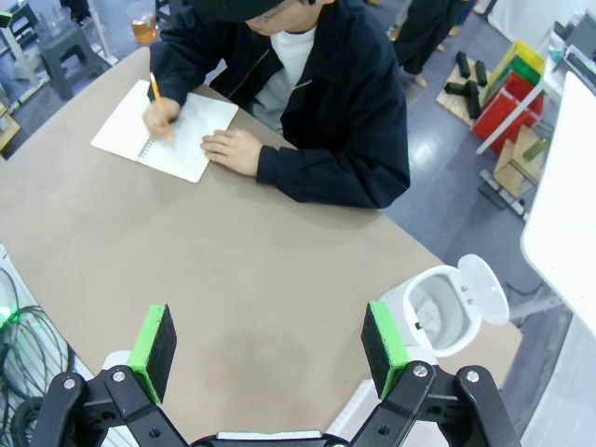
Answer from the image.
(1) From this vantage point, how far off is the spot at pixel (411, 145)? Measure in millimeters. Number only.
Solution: 1860
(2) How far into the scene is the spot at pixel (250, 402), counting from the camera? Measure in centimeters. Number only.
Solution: 51.7
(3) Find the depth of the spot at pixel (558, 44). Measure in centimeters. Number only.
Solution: 134.6
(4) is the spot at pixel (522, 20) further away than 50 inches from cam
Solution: Yes
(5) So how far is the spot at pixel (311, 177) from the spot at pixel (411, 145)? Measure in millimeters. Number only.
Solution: 1461
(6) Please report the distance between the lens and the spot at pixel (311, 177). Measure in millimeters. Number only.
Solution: 606
